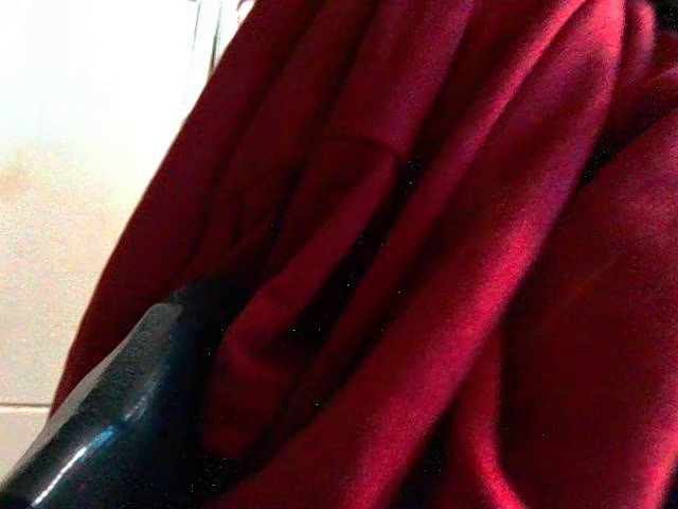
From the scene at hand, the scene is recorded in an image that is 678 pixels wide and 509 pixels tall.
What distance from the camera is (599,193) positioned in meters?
0.062

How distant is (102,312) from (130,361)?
3.8 cm

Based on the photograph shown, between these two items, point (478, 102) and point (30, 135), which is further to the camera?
point (30, 135)

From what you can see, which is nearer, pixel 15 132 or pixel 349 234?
pixel 349 234

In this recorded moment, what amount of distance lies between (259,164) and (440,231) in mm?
42

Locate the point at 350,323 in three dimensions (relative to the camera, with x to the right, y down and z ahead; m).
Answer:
(0.001, 0.010, 0.062)

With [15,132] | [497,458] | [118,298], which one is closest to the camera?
[497,458]

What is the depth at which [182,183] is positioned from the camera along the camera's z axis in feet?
0.312

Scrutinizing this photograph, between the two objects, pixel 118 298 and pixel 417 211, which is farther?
pixel 118 298

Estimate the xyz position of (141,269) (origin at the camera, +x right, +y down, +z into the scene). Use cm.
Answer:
(-4.4, 0.4, 9.3)

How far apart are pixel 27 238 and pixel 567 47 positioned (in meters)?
0.293

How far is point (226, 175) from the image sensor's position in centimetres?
9.3

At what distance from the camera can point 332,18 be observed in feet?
0.268

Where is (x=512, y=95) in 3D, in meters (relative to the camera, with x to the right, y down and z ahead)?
(0.026, -0.024, 0.066)

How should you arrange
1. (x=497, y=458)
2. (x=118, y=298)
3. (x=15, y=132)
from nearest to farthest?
1. (x=497, y=458)
2. (x=118, y=298)
3. (x=15, y=132)

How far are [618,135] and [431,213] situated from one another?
0.034m

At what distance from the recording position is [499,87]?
6.5cm

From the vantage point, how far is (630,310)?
0.056 meters

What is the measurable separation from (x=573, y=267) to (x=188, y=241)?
7.6 cm

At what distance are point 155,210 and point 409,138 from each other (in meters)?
0.060

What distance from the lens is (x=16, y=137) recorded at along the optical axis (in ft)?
0.808

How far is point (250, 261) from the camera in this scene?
8.5 centimetres

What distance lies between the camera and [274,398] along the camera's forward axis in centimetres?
6.2
